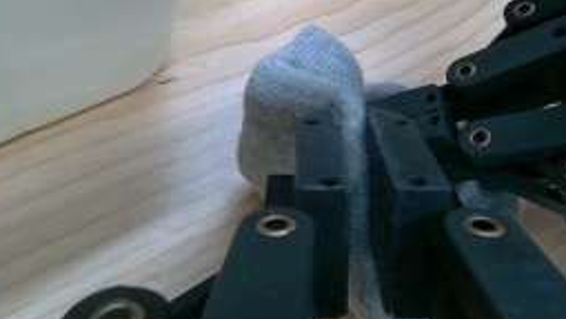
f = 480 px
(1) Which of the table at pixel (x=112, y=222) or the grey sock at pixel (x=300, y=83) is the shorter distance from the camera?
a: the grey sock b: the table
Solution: a
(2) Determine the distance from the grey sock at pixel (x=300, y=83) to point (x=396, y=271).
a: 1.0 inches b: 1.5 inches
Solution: b
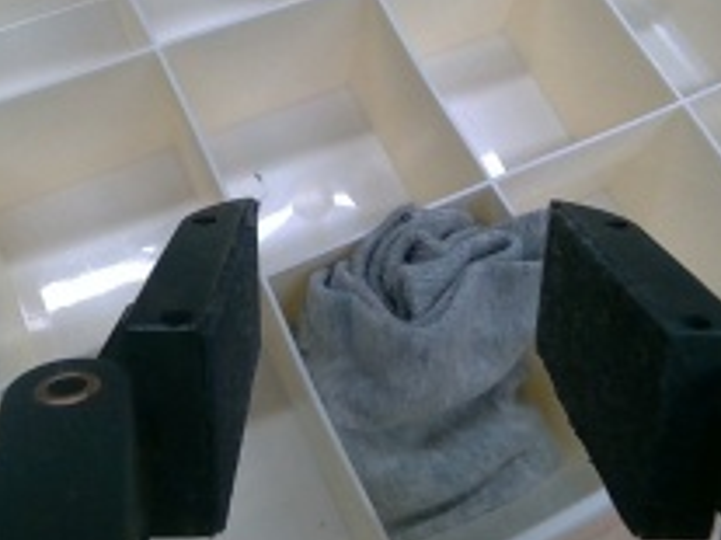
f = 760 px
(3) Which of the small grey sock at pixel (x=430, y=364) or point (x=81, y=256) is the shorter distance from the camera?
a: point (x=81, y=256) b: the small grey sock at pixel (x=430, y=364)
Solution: b
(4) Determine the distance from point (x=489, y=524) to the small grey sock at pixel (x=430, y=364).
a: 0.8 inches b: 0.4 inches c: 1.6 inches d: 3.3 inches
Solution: c
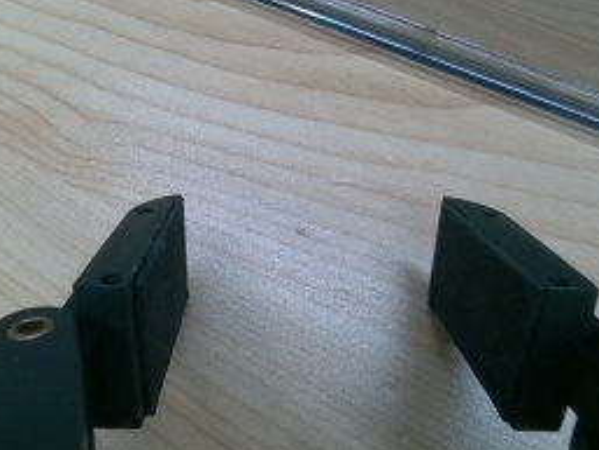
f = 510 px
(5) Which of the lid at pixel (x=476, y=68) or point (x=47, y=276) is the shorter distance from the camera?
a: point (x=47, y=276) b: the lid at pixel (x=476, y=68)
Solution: a
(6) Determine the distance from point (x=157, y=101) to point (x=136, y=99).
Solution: 0.2 inches.
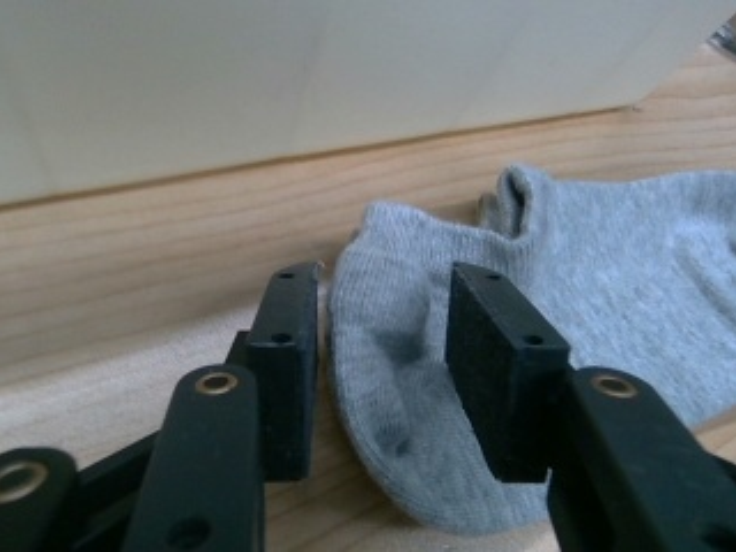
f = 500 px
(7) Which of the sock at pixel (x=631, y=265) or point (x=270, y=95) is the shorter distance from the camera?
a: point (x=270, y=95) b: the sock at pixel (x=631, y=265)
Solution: a
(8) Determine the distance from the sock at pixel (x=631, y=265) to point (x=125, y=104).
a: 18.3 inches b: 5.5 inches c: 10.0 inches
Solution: b
